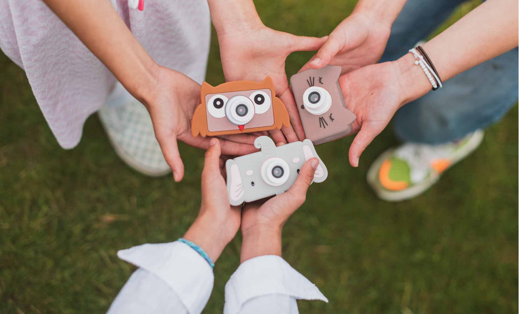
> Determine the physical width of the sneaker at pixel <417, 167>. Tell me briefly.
About 77 millimetres, judging by the image.
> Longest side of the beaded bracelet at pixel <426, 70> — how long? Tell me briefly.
Roughly 55 millimetres at its longest.
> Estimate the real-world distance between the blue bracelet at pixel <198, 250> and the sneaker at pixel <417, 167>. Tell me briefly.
Straight line: 422 millimetres.
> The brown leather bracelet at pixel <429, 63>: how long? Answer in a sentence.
It's 53 millimetres long.
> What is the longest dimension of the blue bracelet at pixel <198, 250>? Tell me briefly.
About 42 millimetres, I think.
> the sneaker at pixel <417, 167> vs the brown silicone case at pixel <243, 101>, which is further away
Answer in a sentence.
The sneaker is farther.
